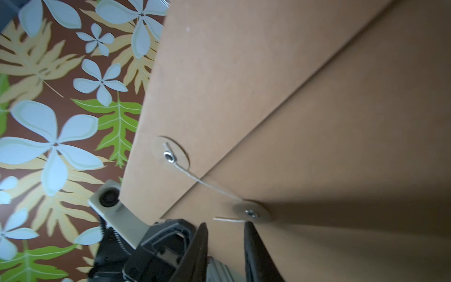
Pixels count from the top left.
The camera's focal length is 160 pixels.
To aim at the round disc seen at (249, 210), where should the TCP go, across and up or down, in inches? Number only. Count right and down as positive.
(+0.6, -0.5)
